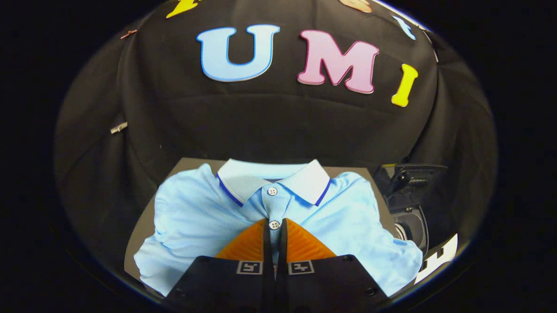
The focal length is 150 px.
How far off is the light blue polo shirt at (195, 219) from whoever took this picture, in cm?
13.8 cm
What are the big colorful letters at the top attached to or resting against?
The colorful letters are on a black cloth backdrop.
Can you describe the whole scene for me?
A light blue polo shirt with a white collar lies on a flat surface in front of a black cloth backdrop. Colorful letters, including a blue U, a pink M and a yellow I, decorate the cloth. A black gripper with orange fingers reaches in from the bottom of the view.
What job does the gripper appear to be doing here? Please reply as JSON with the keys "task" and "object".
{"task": "handling a garment, possibly folding or straightening it", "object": "light blue polo shirt"}
